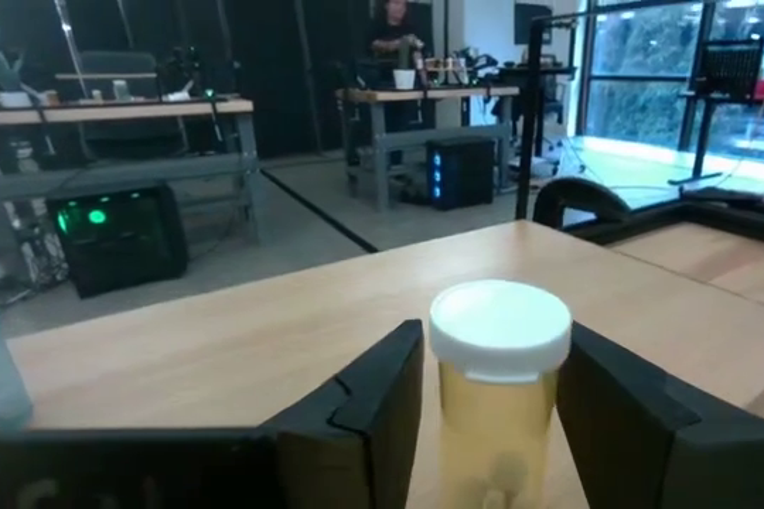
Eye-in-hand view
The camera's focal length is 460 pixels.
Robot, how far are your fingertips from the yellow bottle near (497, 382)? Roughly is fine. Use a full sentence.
The separation between the fingertips and the yellow bottle near (497, 382) measures 1 inch.
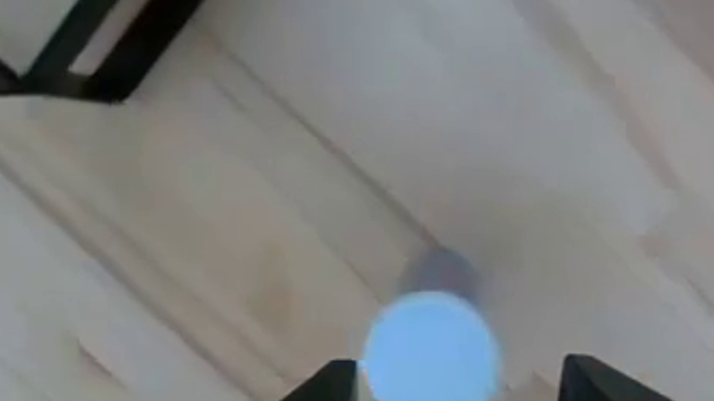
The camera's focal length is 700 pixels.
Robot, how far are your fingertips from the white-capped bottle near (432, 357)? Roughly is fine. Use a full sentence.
The separation between the fingertips and the white-capped bottle near (432, 357) measures 1 inch.
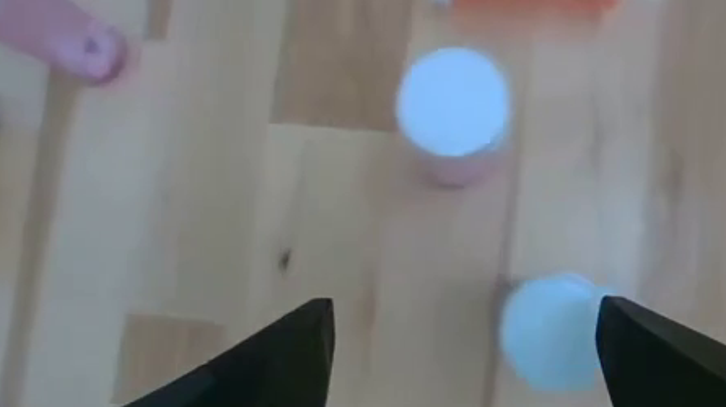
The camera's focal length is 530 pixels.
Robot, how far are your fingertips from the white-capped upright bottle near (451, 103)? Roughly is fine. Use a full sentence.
The separation between the fingertips and the white-capped upright bottle near (451, 103) measures 2 inches.
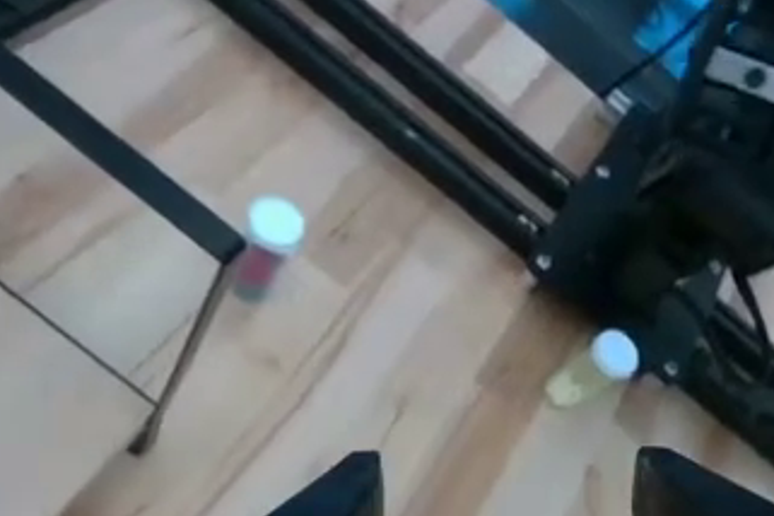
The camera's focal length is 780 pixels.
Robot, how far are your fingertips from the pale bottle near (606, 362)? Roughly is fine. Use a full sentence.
The separation between the fingertips and the pale bottle near (606, 362) measures 13 inches.
